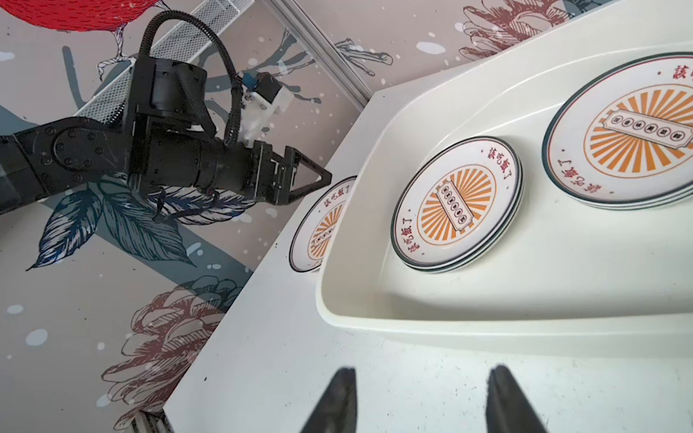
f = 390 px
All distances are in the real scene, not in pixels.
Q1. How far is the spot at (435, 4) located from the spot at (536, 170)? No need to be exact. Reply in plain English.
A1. 0.39 meters

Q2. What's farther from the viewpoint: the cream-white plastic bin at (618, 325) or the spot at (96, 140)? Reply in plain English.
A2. The spot at (96, 140) is further.

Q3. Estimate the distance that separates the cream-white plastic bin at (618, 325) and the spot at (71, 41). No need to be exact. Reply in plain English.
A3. Roughly 0.85 meters.

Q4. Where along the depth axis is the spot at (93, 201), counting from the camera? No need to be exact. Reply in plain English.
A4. Roughly 0.74 meters from the viewpoint.

